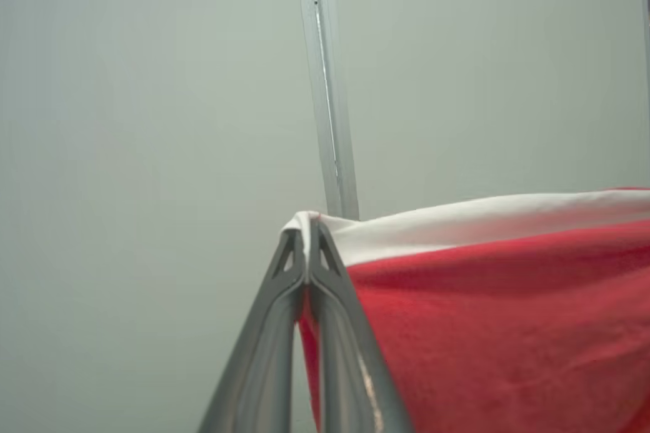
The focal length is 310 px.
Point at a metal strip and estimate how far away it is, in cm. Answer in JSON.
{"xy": [319, 14], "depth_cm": 60.7}
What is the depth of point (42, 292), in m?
0.514
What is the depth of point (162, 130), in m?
0.543
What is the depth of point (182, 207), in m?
0.578
